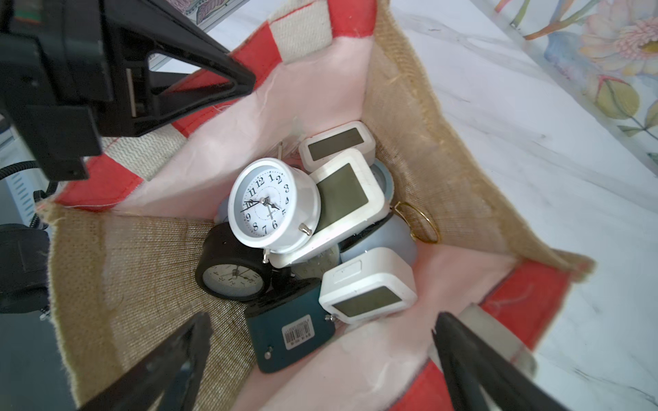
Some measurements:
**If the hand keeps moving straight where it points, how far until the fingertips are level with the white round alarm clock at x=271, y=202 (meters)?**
About 0.12 m.

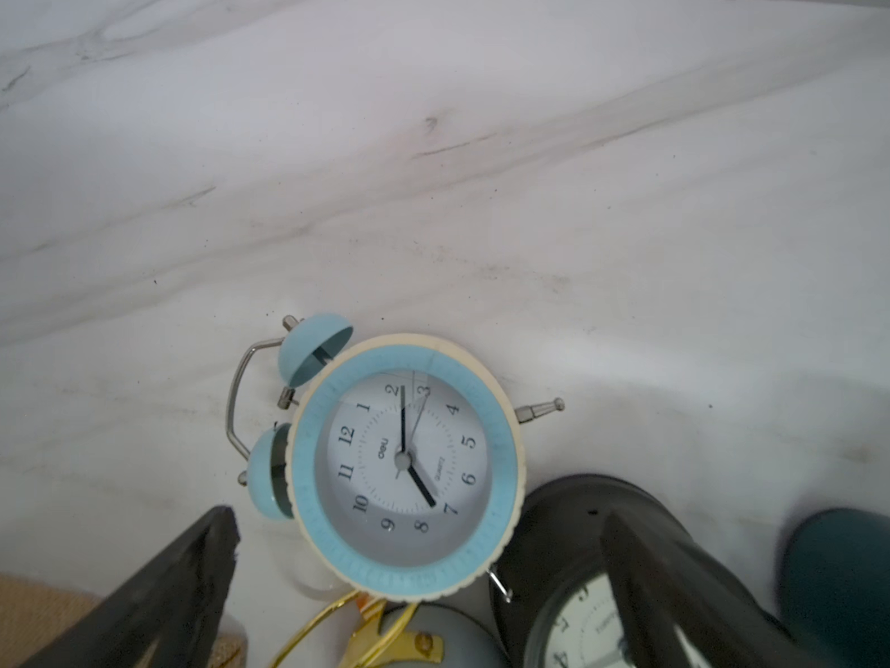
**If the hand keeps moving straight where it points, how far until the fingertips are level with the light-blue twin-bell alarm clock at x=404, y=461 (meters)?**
About 0.03 m.

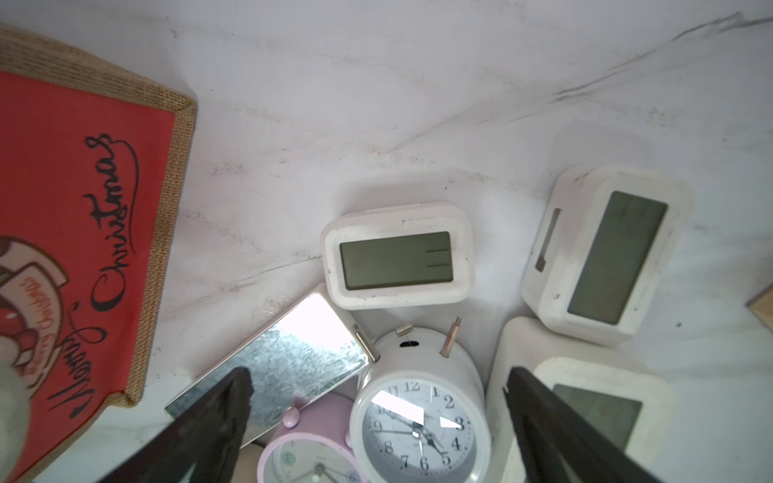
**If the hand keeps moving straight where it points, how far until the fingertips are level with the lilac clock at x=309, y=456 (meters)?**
About 0.05 m.

